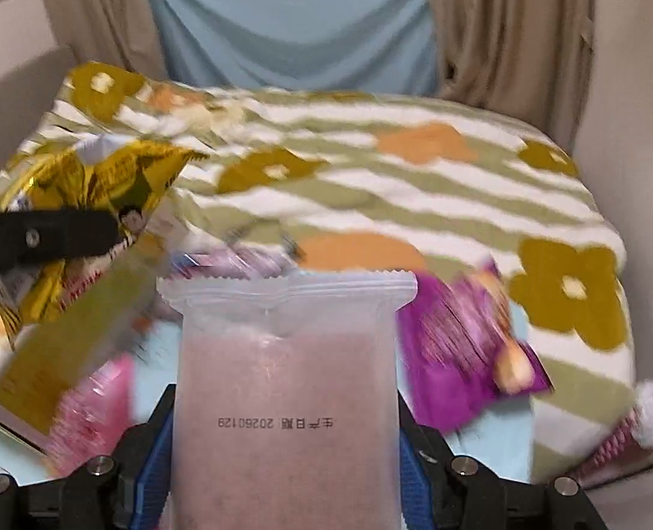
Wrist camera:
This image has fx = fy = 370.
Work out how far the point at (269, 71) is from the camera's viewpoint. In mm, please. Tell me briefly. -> The range from the camera to the point at (269, 71) is 1432 mm.
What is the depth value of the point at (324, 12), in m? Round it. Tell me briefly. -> The z-distance from the camera to the point at (324, 12) is 1.21 m.
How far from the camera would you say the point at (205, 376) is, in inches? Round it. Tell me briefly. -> Looking through the camera, the point at (205, 376) is about 4 in away.
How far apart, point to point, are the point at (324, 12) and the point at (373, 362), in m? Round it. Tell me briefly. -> Measured in 3D, the distance from the point at (324, 12) to the point at (373, 362) is 1.52 m.
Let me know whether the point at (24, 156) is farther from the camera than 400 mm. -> yes
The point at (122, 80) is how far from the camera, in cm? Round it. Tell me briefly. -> The estimated depth of the point at (122, 80) from the camera is 99 cm.
